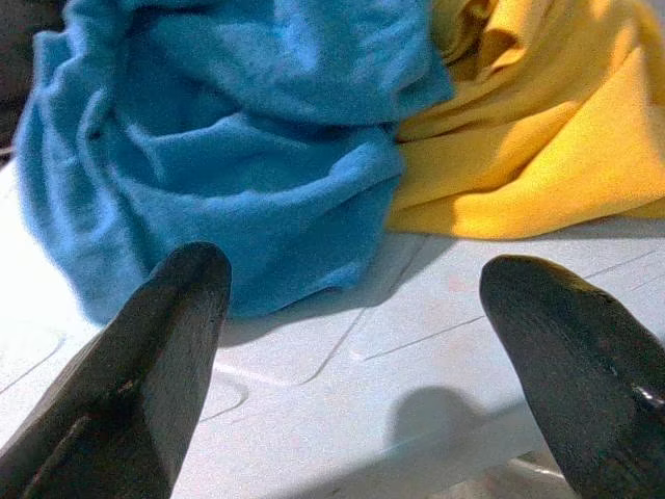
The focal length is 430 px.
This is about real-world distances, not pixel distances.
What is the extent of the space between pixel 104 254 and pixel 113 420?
11.1cm

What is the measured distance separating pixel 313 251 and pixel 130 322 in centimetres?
10.5

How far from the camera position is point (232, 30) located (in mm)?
172

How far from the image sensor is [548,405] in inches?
3.14

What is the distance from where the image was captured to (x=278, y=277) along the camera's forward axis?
0.17 m

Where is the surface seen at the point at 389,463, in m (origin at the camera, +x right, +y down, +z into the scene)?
(0.015, 0.061, 0.121)

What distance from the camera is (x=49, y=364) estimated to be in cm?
15.1

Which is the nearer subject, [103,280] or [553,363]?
[553,363]

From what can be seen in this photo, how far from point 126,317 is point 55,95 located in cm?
12.7

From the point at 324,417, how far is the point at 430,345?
44mm

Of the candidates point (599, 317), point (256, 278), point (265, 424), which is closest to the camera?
point (599, 317)

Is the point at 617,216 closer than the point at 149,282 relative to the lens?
No

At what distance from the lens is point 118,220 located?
149 mm

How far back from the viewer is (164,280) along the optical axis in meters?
0.08

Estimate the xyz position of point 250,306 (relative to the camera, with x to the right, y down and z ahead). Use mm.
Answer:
(-33, 22, 164)

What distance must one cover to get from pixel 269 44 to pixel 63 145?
87 millimetres

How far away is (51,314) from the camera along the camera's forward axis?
173 millimetres

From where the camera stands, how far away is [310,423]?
0.13m

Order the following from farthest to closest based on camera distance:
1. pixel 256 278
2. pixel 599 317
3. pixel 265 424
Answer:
pixel 256 278 → pixel 265 424 → pixel 599 317

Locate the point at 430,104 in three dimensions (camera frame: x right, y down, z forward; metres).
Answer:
(0.042, -0.065, 0.186)

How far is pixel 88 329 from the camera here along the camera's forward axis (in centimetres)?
16.4

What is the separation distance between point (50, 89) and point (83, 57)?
0.056 feet

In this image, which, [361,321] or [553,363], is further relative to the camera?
[361,321]
